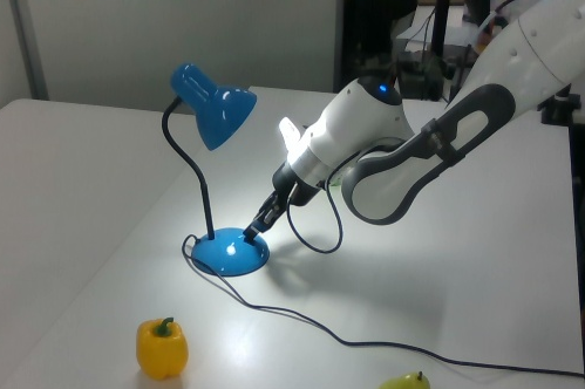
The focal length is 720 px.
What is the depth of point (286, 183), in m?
1.130
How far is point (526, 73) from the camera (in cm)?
89.0
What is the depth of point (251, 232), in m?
1.235
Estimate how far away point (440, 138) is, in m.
0.930
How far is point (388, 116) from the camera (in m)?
1.019
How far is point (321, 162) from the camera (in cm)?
107.7
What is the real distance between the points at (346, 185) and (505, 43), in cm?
27.1
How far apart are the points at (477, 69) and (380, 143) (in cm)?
17.3
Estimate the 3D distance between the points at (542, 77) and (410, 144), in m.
0.177
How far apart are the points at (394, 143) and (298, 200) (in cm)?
18.6
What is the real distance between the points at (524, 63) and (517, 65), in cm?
0.8
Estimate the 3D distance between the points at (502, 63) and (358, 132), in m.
0.218
